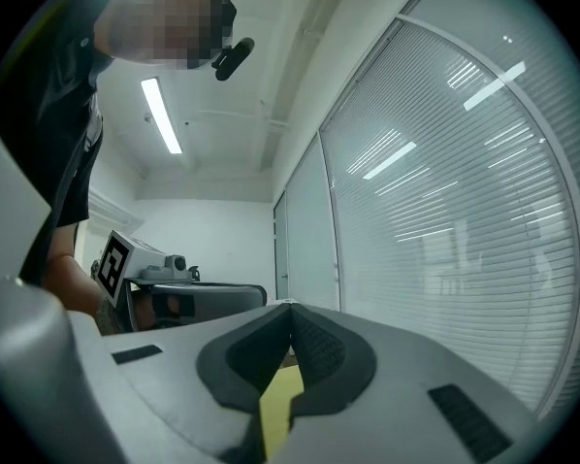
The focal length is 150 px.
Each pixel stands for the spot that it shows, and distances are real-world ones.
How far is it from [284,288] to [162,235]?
2552 mm

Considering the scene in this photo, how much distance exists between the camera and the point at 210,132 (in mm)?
2161

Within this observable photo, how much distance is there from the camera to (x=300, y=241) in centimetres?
163.4

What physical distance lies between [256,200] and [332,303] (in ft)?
8.464

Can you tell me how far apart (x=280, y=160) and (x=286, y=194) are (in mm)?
834

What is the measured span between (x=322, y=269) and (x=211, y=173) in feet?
10.083

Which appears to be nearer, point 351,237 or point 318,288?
point 351,237

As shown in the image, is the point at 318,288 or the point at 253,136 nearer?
the point at 318,288

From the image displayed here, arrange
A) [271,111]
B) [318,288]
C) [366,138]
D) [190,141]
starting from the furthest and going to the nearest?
[190,141] → [271,111] → [318,288] → [366,138]

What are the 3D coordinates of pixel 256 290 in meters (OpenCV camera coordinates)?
(-0.031, 0.054, 0.128)

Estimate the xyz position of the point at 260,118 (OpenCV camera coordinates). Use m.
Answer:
(-0.461, -1.764, 1.939)

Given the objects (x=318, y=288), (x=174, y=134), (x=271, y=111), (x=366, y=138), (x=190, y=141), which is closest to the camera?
(x=366, y=138)

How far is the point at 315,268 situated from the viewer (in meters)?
1.262

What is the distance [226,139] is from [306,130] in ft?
5.812

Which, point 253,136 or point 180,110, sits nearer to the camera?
point 180,110

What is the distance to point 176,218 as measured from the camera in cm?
249.7

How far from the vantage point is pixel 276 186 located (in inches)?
108.82

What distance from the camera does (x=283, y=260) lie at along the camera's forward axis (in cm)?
228.2

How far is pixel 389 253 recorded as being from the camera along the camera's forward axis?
60.1 centimetres

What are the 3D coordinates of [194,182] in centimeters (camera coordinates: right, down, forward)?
(-204.7, -107.0, 274.1)

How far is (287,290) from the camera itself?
2017mm

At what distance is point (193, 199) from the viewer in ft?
8.768

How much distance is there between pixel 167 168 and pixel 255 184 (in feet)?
6.973
